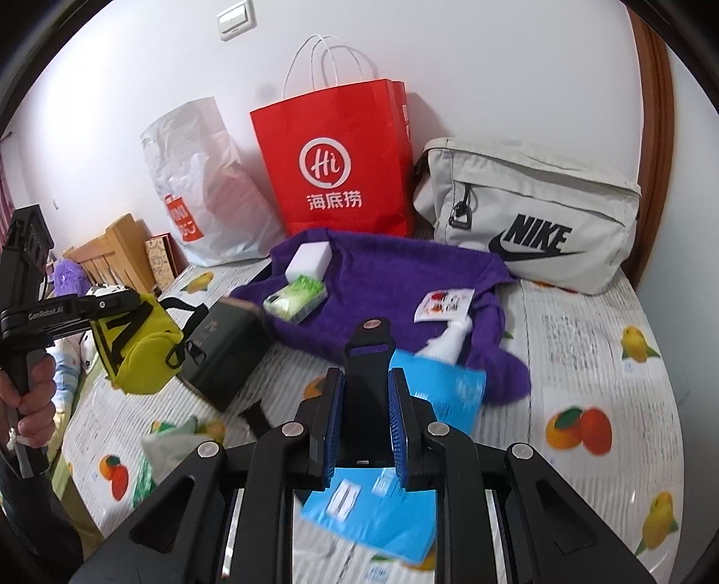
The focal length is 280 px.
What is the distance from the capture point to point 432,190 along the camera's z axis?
0.37 metres

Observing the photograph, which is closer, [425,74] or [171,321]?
[171,321]

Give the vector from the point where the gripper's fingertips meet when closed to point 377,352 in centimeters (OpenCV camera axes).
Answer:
(0.5, -1.3, 0.5)

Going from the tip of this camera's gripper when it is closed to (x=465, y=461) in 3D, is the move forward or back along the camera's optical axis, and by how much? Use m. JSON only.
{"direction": "back", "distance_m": 0.066}

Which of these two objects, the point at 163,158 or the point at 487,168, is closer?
the point at 487,168

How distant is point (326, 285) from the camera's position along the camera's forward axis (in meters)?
0.40

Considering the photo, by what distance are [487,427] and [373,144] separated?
376mm

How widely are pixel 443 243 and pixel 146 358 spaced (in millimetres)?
385

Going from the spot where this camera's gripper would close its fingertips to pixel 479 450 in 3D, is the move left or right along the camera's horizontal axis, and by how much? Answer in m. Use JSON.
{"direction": "right", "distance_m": 0.034}

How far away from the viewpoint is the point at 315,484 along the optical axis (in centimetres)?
6.4

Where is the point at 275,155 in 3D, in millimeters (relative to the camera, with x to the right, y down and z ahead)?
(-147, -247, 390)

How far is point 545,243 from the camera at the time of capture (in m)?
0.30

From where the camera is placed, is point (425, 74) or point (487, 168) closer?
point (487, 168)

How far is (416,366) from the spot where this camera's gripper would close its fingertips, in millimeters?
96

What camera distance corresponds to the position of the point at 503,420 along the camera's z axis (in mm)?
220

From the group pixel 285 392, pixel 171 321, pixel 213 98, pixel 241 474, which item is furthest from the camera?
pixel 213 98

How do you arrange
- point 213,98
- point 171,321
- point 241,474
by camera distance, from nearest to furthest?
point 241,474 → point 171,321 → point 213,98

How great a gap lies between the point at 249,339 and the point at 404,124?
382 millimetres

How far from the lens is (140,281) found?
77.3 cm

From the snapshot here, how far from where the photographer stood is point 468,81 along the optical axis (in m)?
0.33

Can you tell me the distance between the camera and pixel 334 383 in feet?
0.35

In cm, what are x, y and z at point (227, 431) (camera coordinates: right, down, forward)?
(-14.9, 13.6, 25.1)

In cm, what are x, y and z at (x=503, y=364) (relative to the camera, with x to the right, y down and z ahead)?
(13.0, 5.5, 23.3)

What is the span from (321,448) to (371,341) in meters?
0.07

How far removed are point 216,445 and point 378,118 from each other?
395 mm

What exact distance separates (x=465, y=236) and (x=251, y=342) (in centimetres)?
31.0

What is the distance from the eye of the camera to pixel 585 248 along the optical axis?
279 mm
